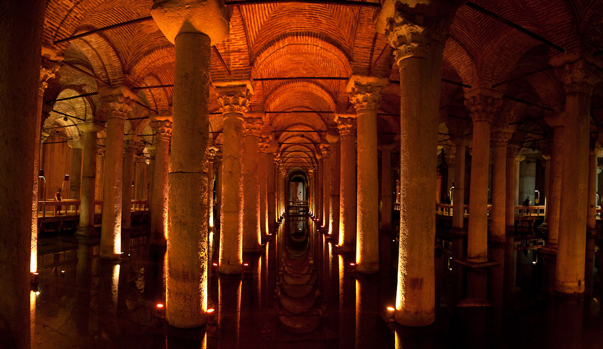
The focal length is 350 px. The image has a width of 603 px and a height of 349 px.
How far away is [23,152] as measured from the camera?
7.40 feet

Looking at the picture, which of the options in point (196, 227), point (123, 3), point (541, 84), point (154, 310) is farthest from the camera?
point (541, 84)

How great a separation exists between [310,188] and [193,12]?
34335 millimetres

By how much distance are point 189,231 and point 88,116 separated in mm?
13085

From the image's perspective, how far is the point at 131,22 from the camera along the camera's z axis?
637cm

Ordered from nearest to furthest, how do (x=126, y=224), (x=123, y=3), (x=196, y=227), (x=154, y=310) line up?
(x=196, y=227), (x=154, y=310), (x=123, y=3), (x=126, y=224)

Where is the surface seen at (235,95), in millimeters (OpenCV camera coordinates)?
(-1621, -1941, 8531)

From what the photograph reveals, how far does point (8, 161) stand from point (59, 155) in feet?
84.0

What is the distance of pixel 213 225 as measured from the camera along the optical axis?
20.5m

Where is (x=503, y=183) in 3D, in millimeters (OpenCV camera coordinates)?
(7040, 319, 12062)

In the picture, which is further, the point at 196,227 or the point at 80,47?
the point at 80,47

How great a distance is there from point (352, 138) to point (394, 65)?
110 inches

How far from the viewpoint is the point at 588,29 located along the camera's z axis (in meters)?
6.96

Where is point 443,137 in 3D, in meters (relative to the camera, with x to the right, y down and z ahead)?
(8.52, -2.21, 20.78)

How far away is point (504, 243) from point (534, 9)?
9.45 meters

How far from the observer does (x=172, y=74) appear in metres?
12.5

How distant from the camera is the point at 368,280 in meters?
8.23

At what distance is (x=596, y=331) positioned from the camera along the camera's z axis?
5352 millimetres

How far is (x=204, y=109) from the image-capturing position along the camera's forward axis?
4.86 m

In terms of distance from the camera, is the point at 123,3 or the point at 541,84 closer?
the point at 123,3

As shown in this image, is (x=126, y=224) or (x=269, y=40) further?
(x=126, y=224)

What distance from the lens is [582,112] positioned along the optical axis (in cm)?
727

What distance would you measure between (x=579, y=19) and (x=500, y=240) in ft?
26.5
